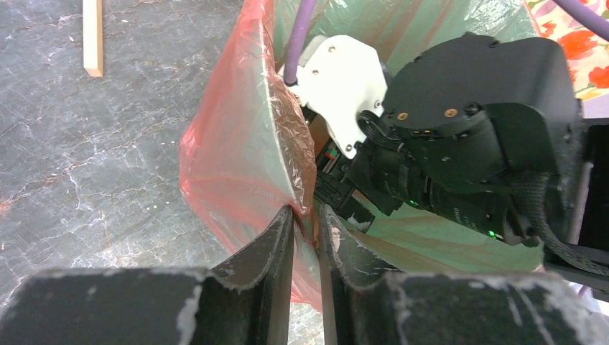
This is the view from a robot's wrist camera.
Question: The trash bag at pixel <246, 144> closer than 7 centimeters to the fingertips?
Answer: yes

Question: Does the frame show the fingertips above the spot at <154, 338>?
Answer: yes

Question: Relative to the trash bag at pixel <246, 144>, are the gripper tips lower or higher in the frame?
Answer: lower

